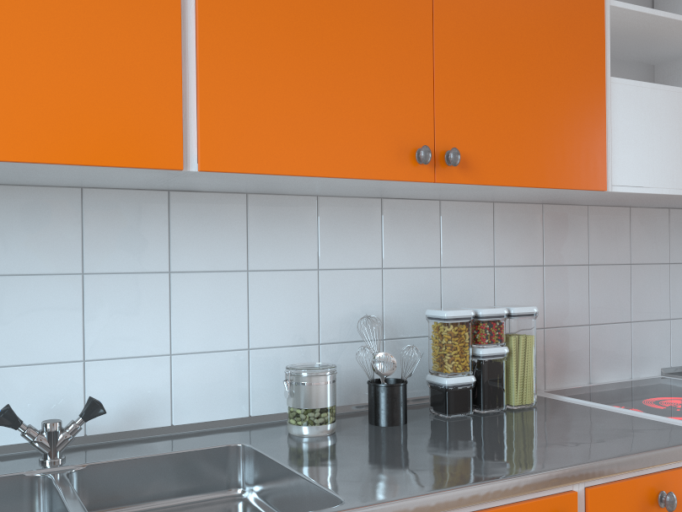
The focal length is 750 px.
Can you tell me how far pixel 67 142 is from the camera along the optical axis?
1254mm

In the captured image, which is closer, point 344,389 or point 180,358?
point 180,358

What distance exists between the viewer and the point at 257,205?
5.89 ft

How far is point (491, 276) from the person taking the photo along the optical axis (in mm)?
2126

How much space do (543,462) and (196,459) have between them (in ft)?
2.28

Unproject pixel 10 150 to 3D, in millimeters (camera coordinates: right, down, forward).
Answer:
(-532, -169, 1214)

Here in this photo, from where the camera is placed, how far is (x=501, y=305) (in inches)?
77.7

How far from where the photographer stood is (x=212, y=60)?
137 cm

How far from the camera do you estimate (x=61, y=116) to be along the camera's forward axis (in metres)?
1.25

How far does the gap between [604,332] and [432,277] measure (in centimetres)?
68

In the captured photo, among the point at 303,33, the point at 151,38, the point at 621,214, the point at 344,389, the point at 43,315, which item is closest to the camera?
the point at 151,38

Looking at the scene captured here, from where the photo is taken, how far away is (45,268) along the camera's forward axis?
5.15 ft

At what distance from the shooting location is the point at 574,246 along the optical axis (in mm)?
2279

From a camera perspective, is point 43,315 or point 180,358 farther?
point 180,358

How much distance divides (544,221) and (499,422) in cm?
73

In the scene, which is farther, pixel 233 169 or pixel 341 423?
pixel 341 423

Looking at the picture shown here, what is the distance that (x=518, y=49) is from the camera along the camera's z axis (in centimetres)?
172

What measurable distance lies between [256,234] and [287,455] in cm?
56

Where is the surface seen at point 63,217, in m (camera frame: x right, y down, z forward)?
(-0.59, -0.08, 1.59)

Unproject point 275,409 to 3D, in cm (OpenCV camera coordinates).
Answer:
(-16, 37, 181)

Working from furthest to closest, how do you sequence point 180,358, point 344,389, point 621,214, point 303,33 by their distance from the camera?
point 621,214 → point 344,389 → point 180,358 → point 303,33

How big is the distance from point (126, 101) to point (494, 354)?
1.07 metres

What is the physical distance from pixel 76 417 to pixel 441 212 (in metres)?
1.06
